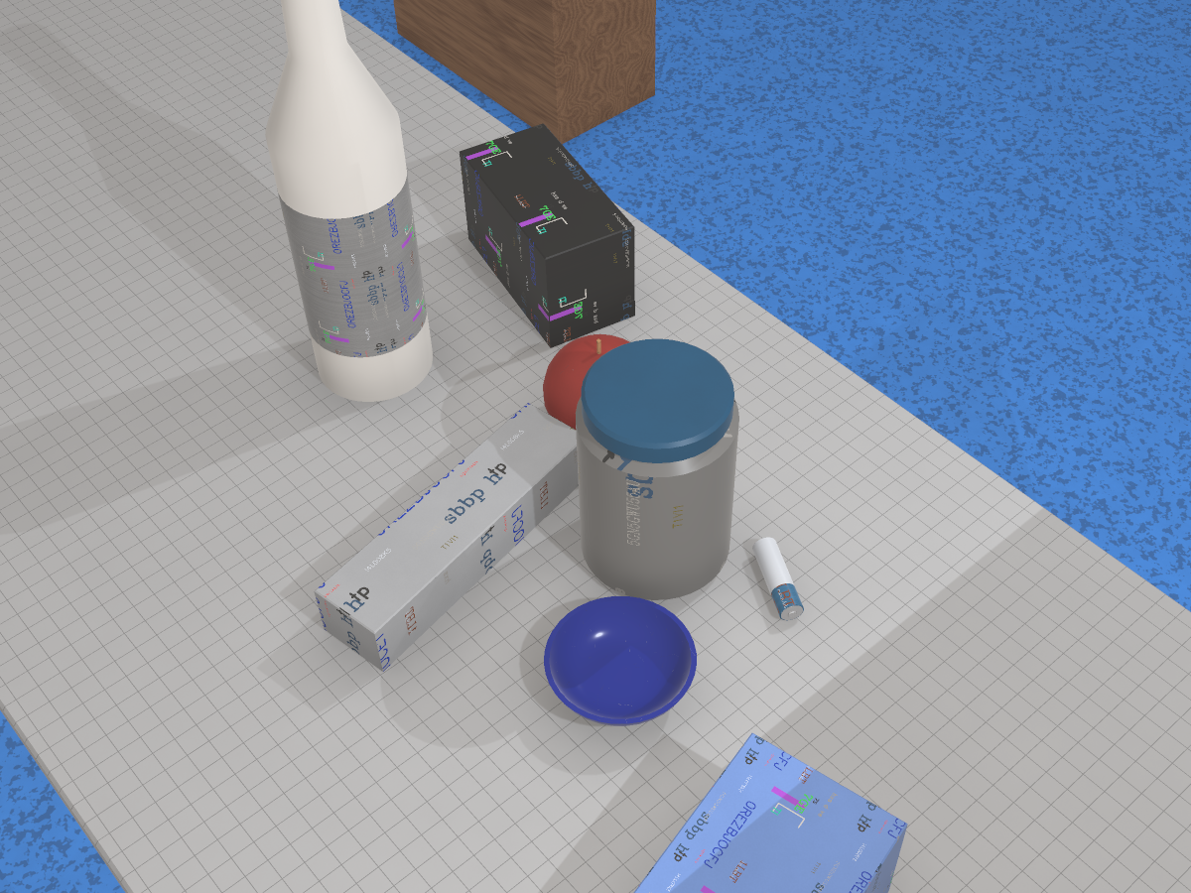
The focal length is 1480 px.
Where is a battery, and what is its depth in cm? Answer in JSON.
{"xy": [777, 578], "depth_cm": 83.4}
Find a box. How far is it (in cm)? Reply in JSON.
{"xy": [450, 537], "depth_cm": 82.8}
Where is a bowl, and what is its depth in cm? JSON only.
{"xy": [620, 661], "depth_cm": 81.0}
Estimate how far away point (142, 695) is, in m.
0.807
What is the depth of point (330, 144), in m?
0.810
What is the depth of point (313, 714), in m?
0.796
